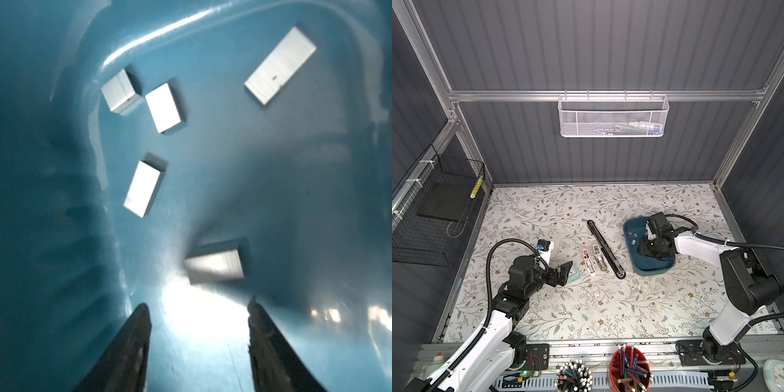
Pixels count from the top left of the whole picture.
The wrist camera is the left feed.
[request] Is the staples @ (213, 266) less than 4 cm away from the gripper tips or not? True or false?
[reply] True.
